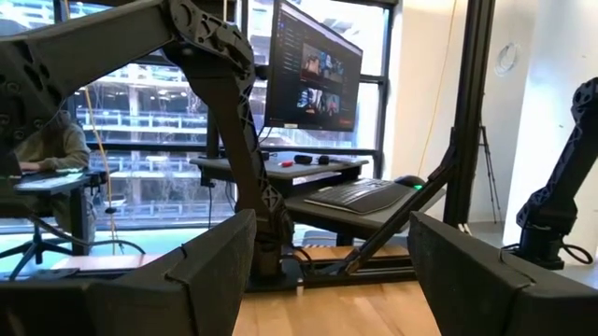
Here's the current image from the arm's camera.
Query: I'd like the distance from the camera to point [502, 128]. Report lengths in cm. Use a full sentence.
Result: The camera's distance to point [502, 128] comes out to 318.7 cm.
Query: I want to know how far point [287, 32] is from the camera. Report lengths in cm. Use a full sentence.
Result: Along the camera's viewing axis, point [287, 32] is 88.3 cm out.
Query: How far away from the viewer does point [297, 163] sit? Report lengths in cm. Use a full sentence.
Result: Measured from the camera, point [297, 163] is 108.4 cm away.
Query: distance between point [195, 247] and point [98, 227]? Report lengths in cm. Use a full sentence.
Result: As the crow flies, point [195, 247] to point [98, 227] is 296.2 cm.
